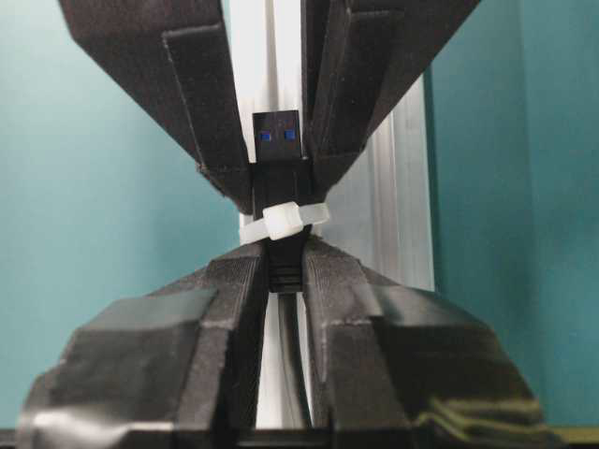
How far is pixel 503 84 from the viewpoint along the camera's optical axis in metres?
0.22

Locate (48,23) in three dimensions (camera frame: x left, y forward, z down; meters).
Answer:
(0.089, 0.218, -0.075)

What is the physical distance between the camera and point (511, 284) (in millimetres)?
214

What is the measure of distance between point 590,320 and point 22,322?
19.9cm

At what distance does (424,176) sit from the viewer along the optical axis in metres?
0.20

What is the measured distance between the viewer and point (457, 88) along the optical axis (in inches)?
8.52

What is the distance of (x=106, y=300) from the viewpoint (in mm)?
213

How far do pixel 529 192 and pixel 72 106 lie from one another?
165 mm

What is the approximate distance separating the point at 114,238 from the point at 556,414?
0.17 meters

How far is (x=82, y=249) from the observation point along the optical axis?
21.4 cm

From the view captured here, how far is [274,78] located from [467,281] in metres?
0.10

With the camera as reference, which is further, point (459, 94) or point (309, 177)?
point (459, 94)

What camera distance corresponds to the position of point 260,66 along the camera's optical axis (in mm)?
210

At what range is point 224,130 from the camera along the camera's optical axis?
107 millimetres

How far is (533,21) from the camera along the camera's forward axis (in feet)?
0.71

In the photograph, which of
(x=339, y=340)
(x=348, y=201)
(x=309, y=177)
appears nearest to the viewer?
(x=339, y=340)

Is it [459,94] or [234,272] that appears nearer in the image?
[234,272]

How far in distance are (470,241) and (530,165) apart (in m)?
0.04

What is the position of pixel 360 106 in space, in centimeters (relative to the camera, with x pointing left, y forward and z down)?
(-1.3, 12.2, -2.6)

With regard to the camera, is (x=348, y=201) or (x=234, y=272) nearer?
(x=234, y=272)

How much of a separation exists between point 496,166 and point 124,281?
0.14 m

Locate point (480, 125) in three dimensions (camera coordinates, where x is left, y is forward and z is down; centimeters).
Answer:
(-6.6, 21.6, -3.8)

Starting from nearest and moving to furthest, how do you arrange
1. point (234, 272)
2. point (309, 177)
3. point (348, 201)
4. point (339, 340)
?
point (339, 340), point (234, 272), point (309, 177), point (348, 201)
